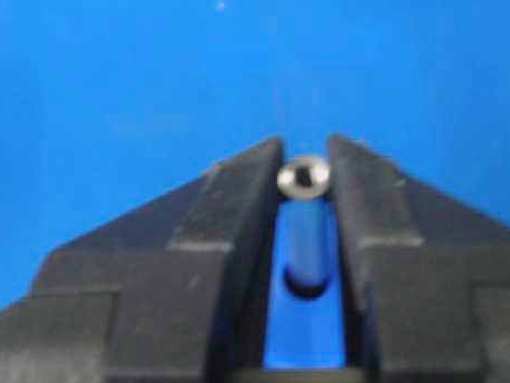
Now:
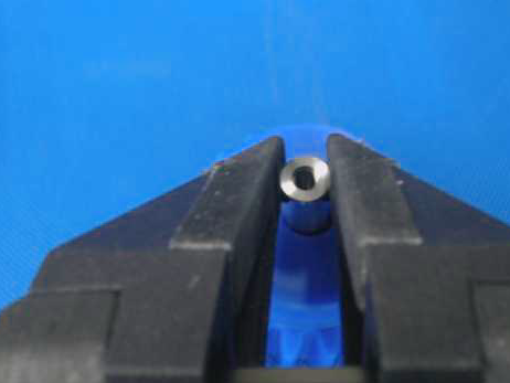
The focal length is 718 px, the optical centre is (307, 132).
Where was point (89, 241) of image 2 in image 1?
on the gripper
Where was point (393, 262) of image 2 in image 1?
on the gripper
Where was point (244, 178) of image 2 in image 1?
on the gripper
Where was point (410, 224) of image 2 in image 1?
on the gripper
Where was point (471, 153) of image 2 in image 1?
hidden
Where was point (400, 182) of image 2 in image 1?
on the gripper
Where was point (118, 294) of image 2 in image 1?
on the gripper
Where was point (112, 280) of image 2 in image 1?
on the gripper
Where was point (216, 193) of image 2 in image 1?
on the gripper
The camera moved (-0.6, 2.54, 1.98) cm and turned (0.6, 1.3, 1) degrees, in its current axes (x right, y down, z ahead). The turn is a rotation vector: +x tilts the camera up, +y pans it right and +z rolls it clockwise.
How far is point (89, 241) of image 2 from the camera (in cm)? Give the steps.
Same point in image 1: it moves with the camera, so can't triangulate
Depth by eye ≈ 9.9 cm
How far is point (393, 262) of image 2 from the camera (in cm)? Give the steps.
Same point in image 1: it moves with the camera, so can't triangulate
Depth by eye ≈ 9.2 cm
